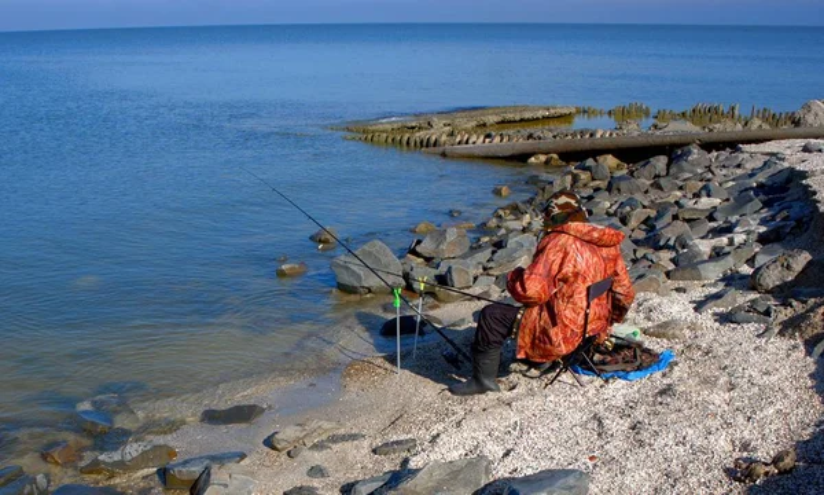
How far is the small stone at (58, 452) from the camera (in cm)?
741.4
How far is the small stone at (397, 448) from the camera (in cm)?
678.5
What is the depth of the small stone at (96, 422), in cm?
801.6
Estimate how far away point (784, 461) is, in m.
5.498
